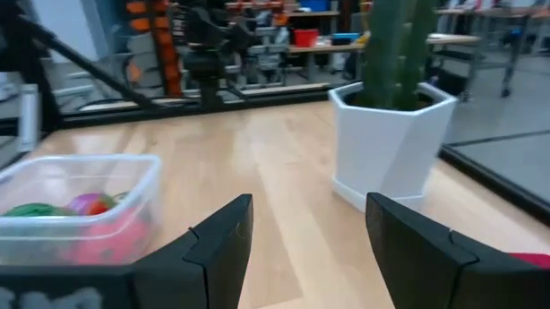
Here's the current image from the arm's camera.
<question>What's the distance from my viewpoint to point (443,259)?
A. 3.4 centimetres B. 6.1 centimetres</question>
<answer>B.</answer>
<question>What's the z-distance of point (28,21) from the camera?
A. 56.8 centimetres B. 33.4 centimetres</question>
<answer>A.</answer>
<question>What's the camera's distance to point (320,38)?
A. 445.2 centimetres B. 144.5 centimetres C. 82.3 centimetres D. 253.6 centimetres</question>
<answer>D.</answer>
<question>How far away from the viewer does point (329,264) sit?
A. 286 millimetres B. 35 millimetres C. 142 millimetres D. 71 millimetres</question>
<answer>A.</answer>
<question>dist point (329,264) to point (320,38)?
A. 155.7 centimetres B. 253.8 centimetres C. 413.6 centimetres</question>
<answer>B.</answer>
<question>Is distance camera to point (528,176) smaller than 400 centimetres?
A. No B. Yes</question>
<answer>B.</answer>
